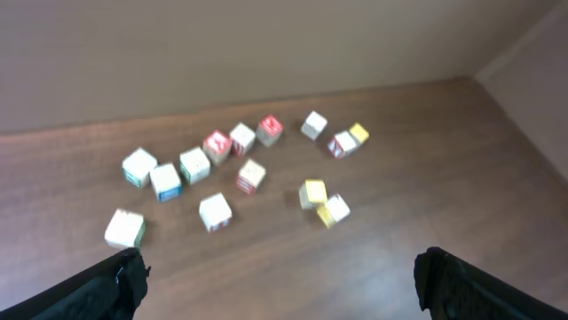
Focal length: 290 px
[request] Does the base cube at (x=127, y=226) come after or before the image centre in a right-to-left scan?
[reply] after
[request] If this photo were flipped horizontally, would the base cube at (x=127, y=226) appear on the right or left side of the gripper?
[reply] right
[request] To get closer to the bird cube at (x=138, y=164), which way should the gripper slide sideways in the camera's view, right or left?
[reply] left
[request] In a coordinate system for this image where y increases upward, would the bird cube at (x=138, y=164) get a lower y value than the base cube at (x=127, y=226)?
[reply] no
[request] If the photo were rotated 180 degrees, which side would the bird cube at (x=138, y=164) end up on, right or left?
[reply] right
